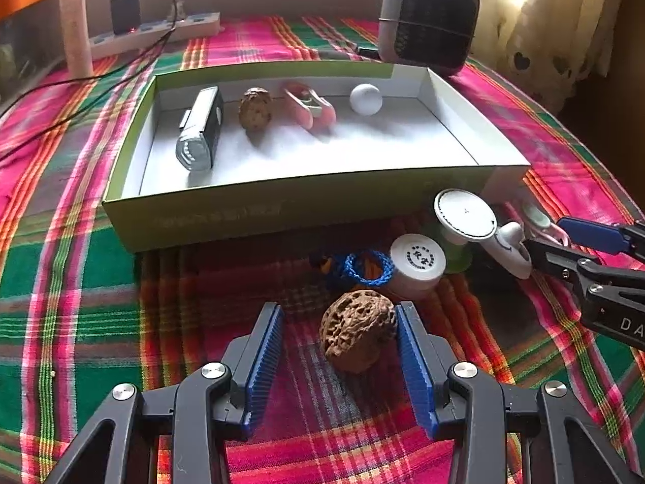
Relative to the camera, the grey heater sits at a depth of 290 mm.
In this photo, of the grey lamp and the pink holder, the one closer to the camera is the grey lamp.
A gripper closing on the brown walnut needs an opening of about 25 mm.
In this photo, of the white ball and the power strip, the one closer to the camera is the white ball.
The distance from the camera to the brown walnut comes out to 105 mm.
